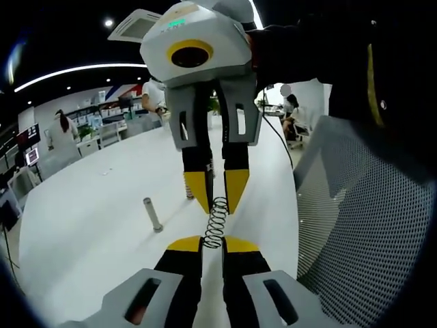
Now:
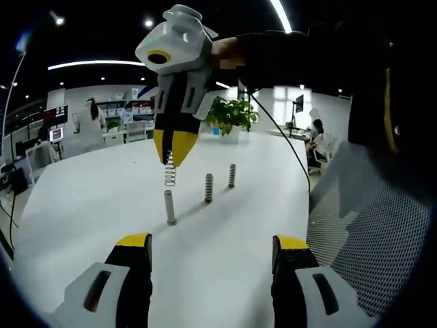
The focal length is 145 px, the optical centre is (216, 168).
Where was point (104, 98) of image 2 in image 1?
[72, 108]
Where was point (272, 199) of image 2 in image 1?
[256, 184]
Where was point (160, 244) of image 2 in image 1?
[150, 254]
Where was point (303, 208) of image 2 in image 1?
[289, 189]
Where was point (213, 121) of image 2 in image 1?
hidden
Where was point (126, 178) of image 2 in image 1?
[105, 188]
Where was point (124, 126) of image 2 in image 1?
[96, 132]
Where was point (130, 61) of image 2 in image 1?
[95, 65]
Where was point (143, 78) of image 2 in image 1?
[108, 80]
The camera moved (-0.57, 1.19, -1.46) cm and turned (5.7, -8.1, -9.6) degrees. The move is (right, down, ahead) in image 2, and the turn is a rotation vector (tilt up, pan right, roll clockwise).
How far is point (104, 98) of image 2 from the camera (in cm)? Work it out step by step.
In image 1: (72, 108)
Lens distortion: too large to triangulate
Estimated depth ~ 351.8 cm
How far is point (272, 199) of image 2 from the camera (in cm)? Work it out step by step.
In image 1: (256, 184)
Lens distortion: too large to triangulate
Estimated depth ~ 29.4 cm
